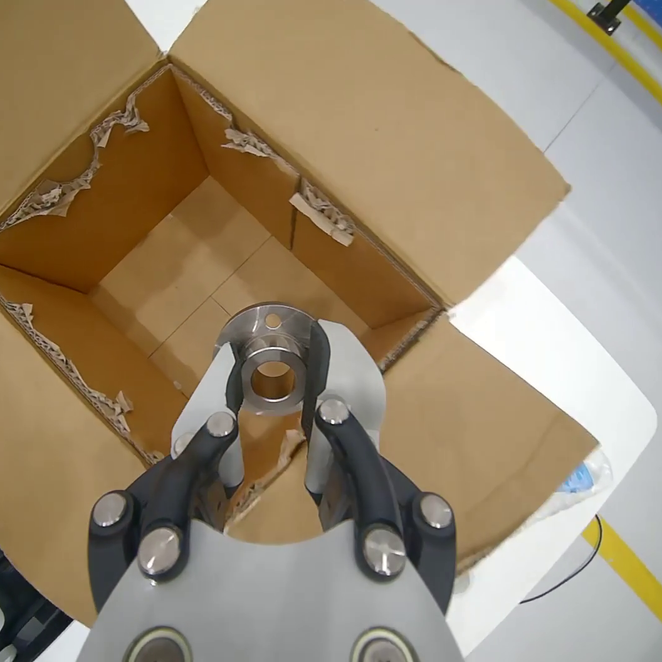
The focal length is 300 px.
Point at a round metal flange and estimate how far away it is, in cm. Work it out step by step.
Location: (271, 331)
Endpoints: (253, 413), (268, 302)
Apparent size = sqrt((268 - 253)^2 + (413 - 302)^2) = 112 px
Physical size: about 5.1 cm
Distance from the camera = focal length * physical size / apparent size = 300 * 5.1 / 112 = 13.7 cm
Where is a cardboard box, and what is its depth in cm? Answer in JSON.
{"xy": [301, 155], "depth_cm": 21.9}
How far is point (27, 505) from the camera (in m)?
0.20
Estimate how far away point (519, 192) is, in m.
0.20
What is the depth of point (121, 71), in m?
0.22
